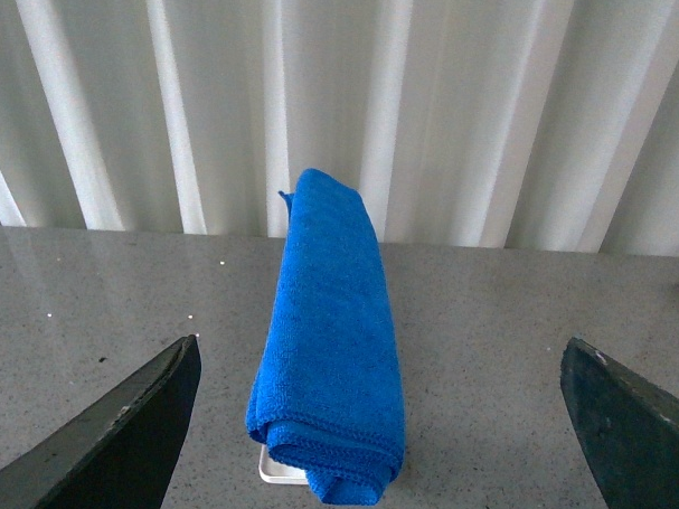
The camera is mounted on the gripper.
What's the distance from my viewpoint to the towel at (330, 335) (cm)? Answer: I'd say 31.3 centimetres.
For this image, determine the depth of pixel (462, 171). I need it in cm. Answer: Around 68.5 centimetres.
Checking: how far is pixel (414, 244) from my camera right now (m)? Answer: It's 0.732 metres away.
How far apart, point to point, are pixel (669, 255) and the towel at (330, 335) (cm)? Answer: About 70.2 centimetres.
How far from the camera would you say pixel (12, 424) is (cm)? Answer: Close to 39.7 centimetres.
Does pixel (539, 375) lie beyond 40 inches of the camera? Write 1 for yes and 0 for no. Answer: 0
